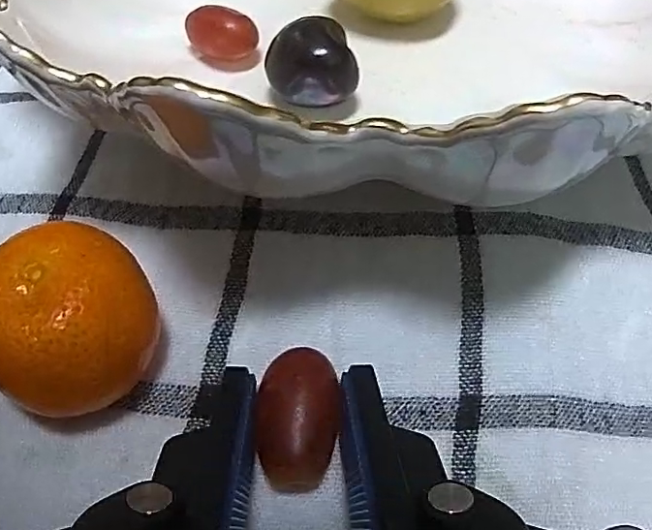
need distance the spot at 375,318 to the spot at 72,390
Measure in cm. 7.2
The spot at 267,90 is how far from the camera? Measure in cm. 18.1
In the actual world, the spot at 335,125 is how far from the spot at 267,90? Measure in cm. 9.2
